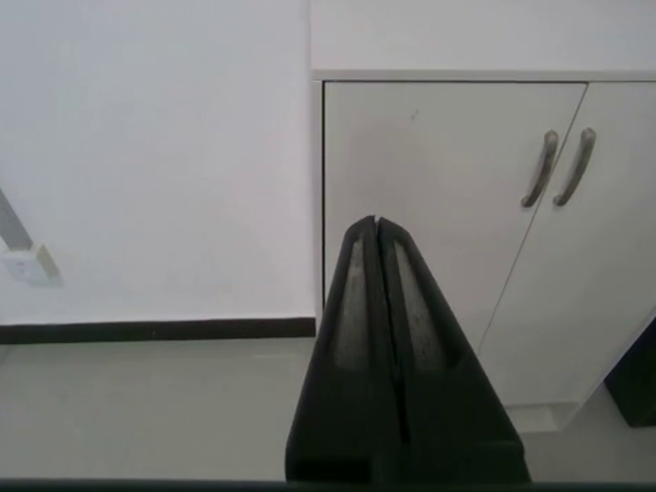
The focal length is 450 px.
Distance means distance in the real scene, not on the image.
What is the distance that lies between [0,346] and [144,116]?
2.297 ft

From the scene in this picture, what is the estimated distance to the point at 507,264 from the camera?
0.52 metres

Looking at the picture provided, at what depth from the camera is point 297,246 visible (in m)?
0.84

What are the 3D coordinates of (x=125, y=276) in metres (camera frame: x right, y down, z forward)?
(-0.392, 0.060, 0.876)

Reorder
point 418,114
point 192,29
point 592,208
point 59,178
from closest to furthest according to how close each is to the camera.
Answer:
point 418,114
point 592,208
point 192,29
point 59,178

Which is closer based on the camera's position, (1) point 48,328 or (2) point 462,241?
(2) point 462,241

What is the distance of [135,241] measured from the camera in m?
0.82

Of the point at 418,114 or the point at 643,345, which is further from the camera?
the point at 643,345

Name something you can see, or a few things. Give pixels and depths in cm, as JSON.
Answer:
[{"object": "handles", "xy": [543, 171], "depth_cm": 42.1}]

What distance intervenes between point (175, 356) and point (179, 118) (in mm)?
541

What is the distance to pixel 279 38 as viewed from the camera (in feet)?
1.95

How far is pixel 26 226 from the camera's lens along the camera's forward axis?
787 mm

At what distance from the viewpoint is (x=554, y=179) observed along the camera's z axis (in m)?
0.44

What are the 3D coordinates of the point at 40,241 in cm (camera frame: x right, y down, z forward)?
(-51.4, -0.9, 81.2)

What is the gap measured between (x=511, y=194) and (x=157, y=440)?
777 mm

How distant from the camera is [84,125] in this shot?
26.27 inches

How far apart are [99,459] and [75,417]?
0.11 meters

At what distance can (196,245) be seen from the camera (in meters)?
0.83
